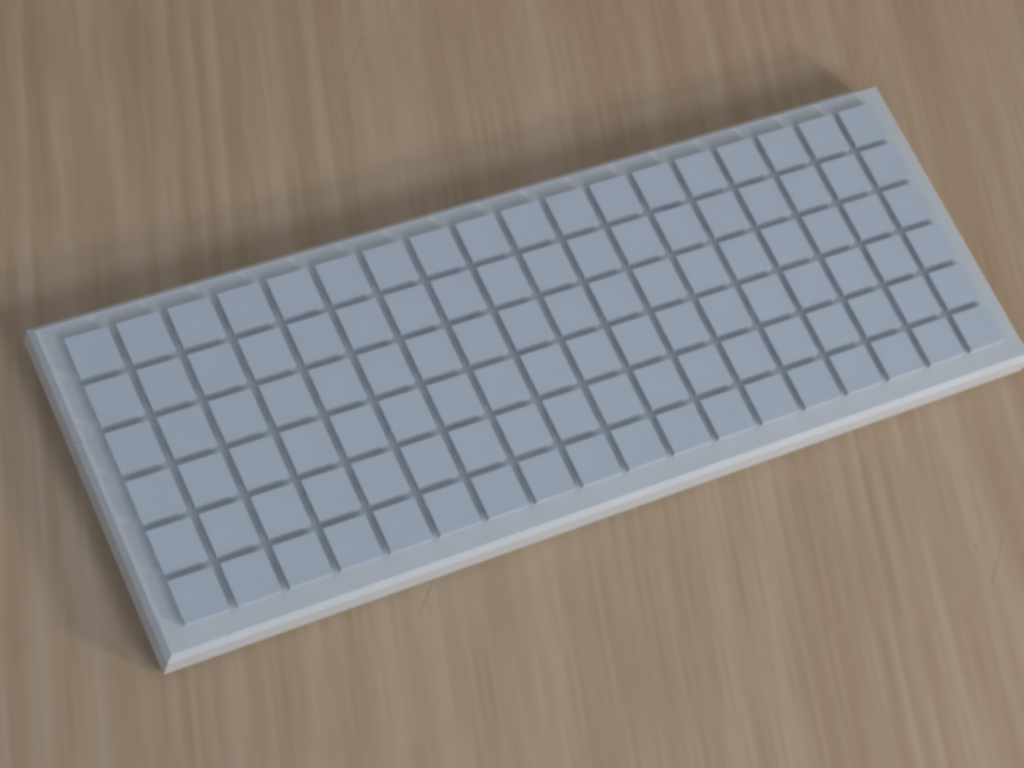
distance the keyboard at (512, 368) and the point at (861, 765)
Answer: Around 7.4 inches.
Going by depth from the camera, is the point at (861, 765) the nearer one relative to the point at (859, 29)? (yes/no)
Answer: yes
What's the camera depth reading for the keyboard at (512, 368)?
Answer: 34.8 inches from the camera.
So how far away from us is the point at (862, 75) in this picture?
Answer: Somewhere near 39.6 inches.
